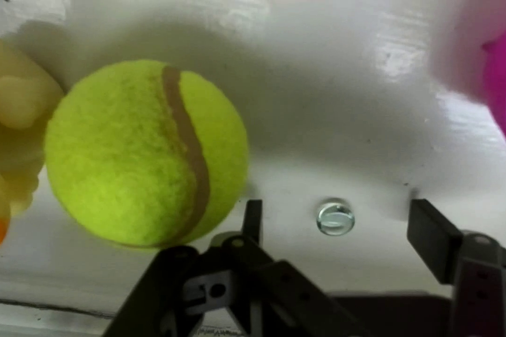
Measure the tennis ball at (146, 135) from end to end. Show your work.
True size ≈ 5.6 cm
Edge pixels: (144, 248), (148, 60)
Size in the image = √((148 - 144)² + (248 - 60)²) = 188 px
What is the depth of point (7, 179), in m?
0.108
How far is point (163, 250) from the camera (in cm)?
11.4
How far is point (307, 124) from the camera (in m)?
0.146
